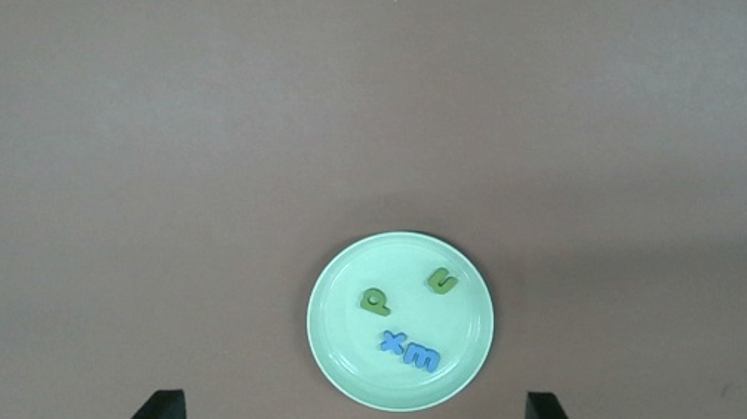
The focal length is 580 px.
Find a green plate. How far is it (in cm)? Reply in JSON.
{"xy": [344, 357], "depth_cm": 64.0}
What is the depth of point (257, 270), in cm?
63.4
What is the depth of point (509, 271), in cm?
63.3
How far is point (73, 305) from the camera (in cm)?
63.9
